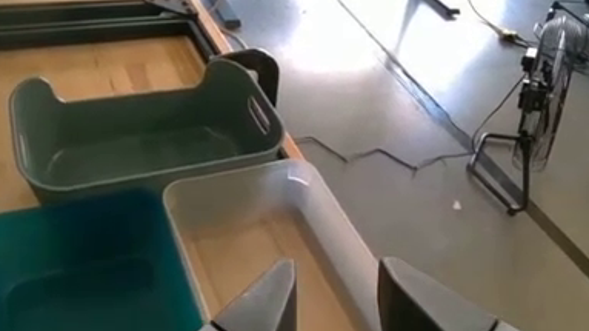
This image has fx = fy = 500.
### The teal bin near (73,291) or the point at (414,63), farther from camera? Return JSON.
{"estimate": "point at (414,63)"}

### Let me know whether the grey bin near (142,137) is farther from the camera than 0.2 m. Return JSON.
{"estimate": true}

